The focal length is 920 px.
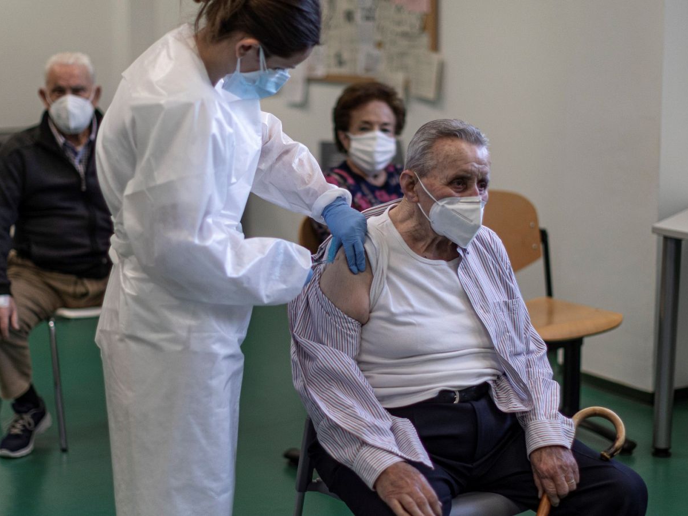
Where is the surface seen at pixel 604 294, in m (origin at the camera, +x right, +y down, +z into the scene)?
(0.97, 0.14, 3.45)

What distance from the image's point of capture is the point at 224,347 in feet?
5.46

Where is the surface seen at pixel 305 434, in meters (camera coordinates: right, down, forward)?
(-0.08, 0.37, 1.94)

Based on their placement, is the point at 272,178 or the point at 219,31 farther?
the point at 272,178

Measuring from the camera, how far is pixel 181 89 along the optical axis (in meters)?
1.54

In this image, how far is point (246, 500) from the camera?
8.63ft

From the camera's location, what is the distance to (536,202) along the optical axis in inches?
146

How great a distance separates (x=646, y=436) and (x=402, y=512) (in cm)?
165

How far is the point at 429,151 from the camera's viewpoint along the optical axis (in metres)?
1.92

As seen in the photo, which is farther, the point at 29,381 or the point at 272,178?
the point at 29,381

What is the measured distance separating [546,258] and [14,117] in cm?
434

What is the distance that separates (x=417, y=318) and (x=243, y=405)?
1624 millimetres

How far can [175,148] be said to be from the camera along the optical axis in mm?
1515

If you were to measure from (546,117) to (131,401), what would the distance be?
7.89 ft

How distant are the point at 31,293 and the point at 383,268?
5.05ft

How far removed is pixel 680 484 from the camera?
269 centimetres

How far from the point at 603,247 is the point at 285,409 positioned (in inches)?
51.6

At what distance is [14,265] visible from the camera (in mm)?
3099

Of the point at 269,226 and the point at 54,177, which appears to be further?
the point at 269,226

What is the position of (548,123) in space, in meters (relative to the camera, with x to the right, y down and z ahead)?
(0.80, -0.53, 3.60)

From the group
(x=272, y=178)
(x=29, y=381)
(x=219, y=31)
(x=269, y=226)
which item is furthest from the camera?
(x=269, y=226)

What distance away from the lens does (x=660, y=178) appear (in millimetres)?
3159

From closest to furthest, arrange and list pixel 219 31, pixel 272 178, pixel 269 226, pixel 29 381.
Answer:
pixel 219 31, pixel 272 178, pixel 29 381, pixel 269 226
